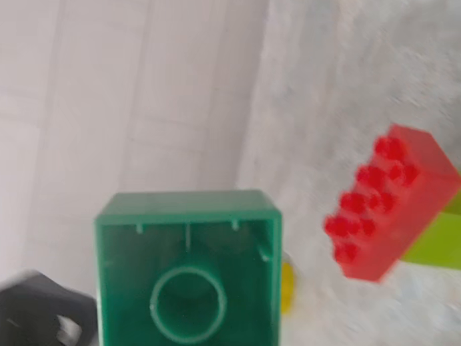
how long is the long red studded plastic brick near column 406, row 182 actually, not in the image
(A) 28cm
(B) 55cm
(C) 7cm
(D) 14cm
(C) 7cm

